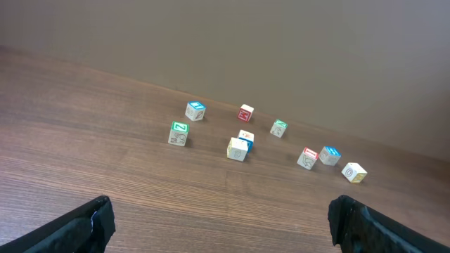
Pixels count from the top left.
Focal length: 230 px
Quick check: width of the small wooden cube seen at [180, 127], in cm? That'd be about 3.0 centimetres.
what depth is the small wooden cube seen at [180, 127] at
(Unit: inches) Around 15.7 inches.
